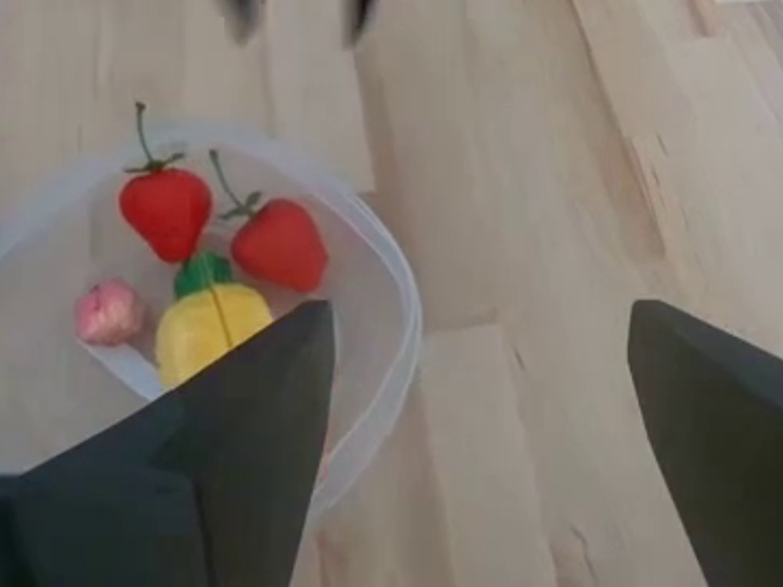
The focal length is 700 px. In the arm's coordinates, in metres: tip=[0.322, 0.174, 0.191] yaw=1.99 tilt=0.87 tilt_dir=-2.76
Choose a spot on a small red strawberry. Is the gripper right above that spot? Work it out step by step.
Small red strawberry: at (165, 195)
Where the gripper would land: (428, 489)
Gap right in the image ≈ -0.115 m
Gap up in the image ≈ 0.110 m
Image right, in the arm's axes = (cos(yaw), sin(yaw)) = (cos(1.99), sin(1.99)) = (-0.407, 0.913)
Image up, in the arm's axes = (-sin(yaw), cos(yaw)) = (-0.913, -0.407)
Move = gap right × image right + gap up × image up = -0.115 × (-0.407, 0.913) + 0.110 × (-0.913, -0.407) = (-0.054, -0.150) m
Goal = tip + move = (0.322, 0.174) + (-0.054, -0.150) = (0.268, 0.024) m
Length of the move = √((-0.054)² + (-0.150)²) = 0.159 m
Lined up (within 0.02 m)? 0.159 ≥ 0.02, so no
